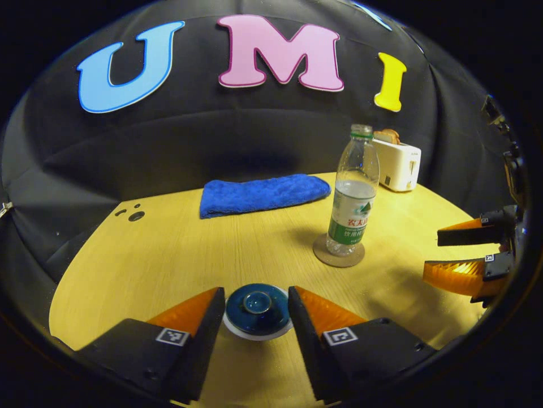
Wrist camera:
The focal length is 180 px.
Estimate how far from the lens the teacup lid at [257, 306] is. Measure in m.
0.123 meters
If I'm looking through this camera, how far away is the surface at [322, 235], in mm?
333 millimeters
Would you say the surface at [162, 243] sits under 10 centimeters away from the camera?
No
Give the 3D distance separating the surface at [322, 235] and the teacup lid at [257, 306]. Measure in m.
0.238 meters
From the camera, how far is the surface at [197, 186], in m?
0.518 meters
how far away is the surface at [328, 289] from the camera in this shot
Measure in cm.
22.0 centimeters
